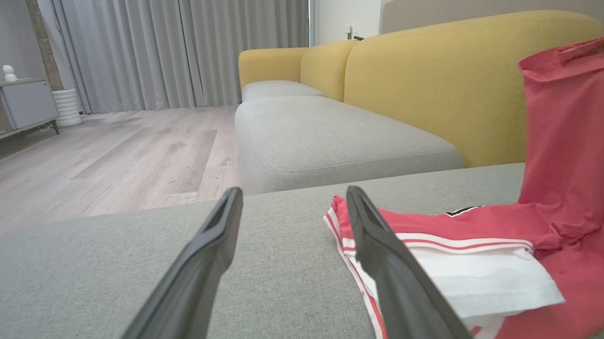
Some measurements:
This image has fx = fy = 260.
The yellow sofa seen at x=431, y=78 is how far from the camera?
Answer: The distance from the camera to the yellow sofa seen at x=431, y=78 is 33.8 inches.
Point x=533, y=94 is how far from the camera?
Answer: The distance from the camera to point x=533, y=94 is 10.6 inches.
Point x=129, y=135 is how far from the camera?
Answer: The distance from the camera to point x=129, y=135 is 83.1 inches.
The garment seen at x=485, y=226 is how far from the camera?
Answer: The distance from the camera to the garment seen at x=485, y=226 is 10.4 inches.
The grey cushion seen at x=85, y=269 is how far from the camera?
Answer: The distance from the camera to the grey cushion seen at x=85, y=269 is 9.6 inches.
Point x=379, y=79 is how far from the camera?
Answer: The distance from the camera to point x=379, y=79 is 46.6 inches.
